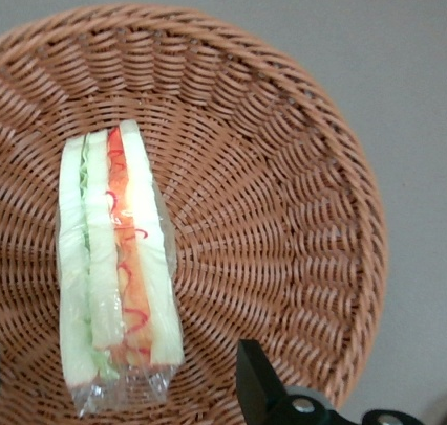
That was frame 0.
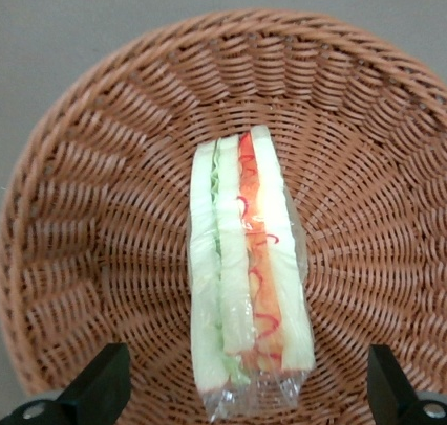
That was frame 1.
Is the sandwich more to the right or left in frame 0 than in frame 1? Left
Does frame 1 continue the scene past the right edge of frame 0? No
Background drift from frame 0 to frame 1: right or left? Right
